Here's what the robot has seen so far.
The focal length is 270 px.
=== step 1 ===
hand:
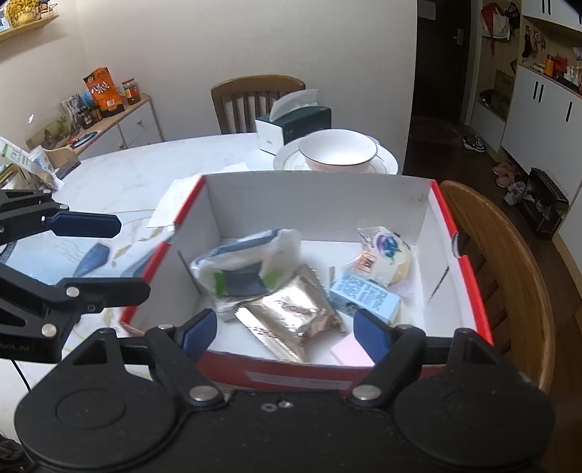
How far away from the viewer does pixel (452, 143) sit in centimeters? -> Approx. 216.0 cm
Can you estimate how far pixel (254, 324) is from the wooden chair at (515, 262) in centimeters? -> Approx. 36.7 cm
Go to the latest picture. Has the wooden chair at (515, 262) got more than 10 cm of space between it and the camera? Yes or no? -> Yes
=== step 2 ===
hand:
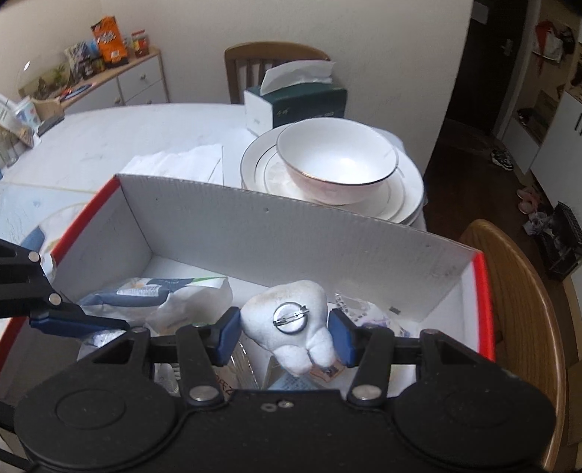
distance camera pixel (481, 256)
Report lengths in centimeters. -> Approx. 14.5 cm
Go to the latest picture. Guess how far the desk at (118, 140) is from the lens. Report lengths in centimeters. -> Approx. 44.5 cm
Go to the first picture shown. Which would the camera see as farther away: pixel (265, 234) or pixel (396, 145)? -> Pixel (396, 145)
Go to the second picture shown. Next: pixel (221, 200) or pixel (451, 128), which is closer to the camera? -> Pixel (221, 200)
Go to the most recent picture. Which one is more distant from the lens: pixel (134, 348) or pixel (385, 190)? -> Pixel (385, 190)
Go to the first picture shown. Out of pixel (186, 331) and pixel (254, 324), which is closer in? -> Pixel (186, 331)
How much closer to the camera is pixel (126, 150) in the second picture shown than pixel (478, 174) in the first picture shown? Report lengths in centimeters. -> 140.4 cm
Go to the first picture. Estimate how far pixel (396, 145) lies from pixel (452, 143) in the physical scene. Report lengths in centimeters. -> Approx. 136.7 cm
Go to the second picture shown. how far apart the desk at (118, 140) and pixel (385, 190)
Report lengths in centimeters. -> Approx. 48.9 cm
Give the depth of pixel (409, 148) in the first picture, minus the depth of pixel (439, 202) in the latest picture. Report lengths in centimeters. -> 61.9 cm
